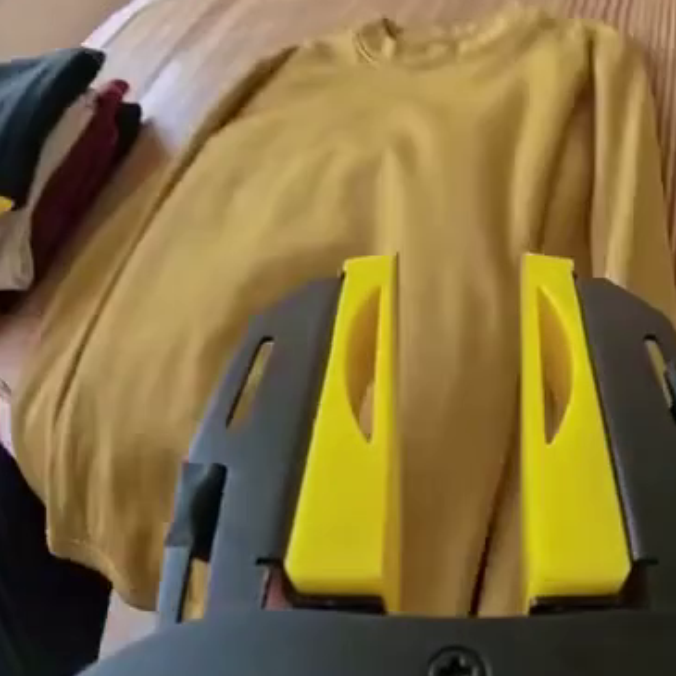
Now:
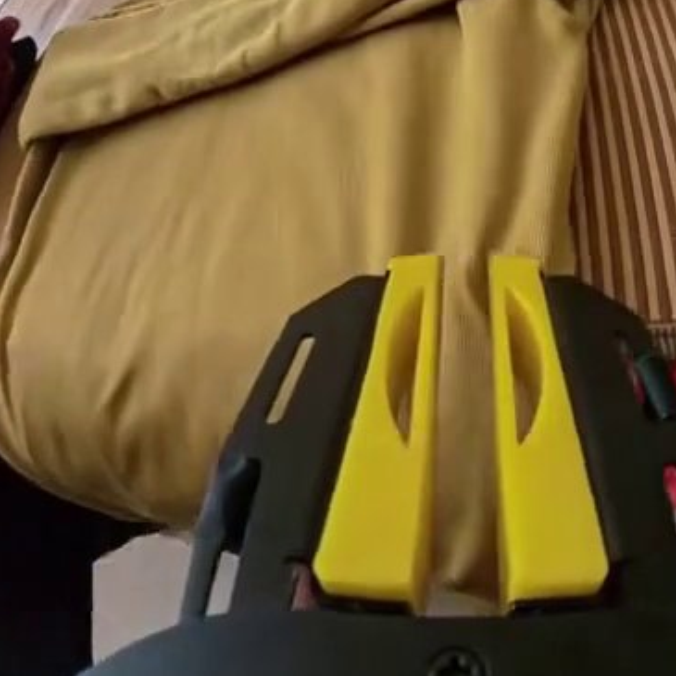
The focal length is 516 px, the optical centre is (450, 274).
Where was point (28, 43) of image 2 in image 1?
[135, 108]
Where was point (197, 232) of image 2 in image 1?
hidden
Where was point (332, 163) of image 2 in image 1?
hidden
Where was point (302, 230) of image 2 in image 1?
hidden
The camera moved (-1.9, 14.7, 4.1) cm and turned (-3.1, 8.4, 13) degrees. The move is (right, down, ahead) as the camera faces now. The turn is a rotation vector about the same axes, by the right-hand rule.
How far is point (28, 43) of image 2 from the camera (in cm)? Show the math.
Match in image 1: (135, 108)
Lens distortion: too large to triangulate
Estimated depth ≈ 48.6 cm
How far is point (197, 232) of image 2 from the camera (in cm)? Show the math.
Match in image 1: hidden, so can't triangulate
Estimated depth ≈ 24.3 cm
